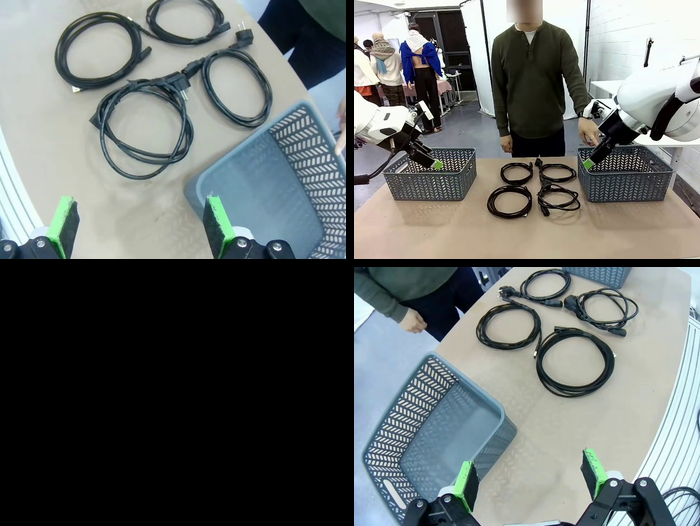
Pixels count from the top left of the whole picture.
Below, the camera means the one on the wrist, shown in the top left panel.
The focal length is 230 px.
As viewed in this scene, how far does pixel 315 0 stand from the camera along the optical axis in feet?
1.498

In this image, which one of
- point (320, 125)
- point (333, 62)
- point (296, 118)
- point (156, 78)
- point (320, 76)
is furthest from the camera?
point (320, 76)

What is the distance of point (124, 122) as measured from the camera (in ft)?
1.229

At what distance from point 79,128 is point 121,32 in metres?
0.209

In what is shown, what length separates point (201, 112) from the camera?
40.3 centimetres

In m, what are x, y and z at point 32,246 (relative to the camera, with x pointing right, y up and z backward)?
(-0.058, -0.047, -0.072)

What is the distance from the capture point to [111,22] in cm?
42.1

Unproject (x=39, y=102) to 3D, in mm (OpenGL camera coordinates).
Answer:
(-237, 50, -358)

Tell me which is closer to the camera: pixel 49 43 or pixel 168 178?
pixel 168 178

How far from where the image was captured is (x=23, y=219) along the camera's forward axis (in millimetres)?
301

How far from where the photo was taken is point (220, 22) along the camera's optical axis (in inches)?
17.88

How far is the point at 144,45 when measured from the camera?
16.58 inches

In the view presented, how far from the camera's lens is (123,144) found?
342 millimetres

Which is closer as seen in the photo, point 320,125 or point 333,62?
point 320,125

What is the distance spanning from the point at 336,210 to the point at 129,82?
44.0 centimetres

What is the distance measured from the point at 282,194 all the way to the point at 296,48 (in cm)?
56.8

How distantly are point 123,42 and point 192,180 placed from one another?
11.35 inches
